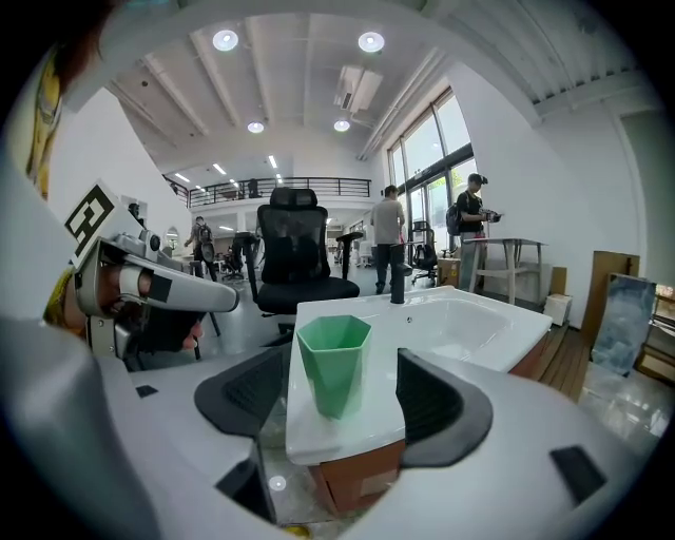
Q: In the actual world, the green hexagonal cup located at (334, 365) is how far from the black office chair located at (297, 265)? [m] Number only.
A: 1.014
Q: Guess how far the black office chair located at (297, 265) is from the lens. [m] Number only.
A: 1.075
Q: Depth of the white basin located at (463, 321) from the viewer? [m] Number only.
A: 0.368
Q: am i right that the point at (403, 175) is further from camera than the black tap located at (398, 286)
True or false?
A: True
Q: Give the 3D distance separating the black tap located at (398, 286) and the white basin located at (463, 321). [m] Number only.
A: 0.215
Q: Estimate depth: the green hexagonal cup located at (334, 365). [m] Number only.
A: 0.107
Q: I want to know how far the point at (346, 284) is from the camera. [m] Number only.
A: 0.852
